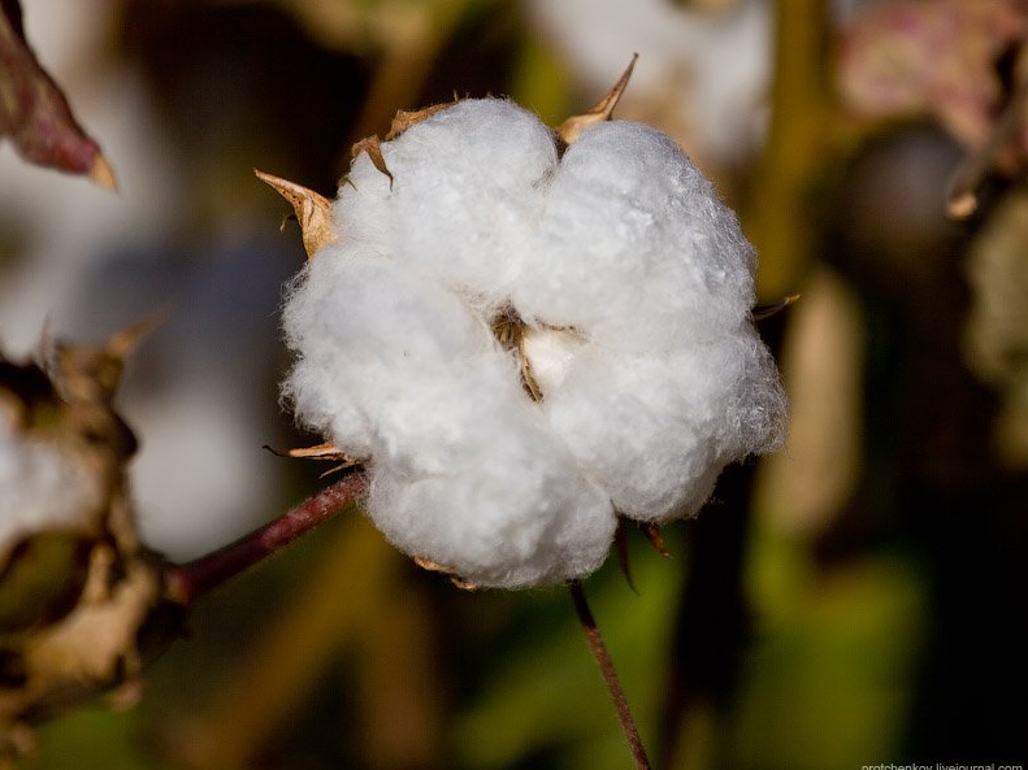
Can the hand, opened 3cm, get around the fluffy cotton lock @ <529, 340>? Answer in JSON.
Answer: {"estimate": false}
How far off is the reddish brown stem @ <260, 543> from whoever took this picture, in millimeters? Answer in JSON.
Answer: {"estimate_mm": 301}
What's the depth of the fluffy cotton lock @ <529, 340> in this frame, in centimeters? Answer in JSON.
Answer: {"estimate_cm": 29.9}
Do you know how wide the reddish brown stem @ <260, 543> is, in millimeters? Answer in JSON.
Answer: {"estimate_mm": 4}
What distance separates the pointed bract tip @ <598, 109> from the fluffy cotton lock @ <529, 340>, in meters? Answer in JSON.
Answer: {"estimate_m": 0.037}
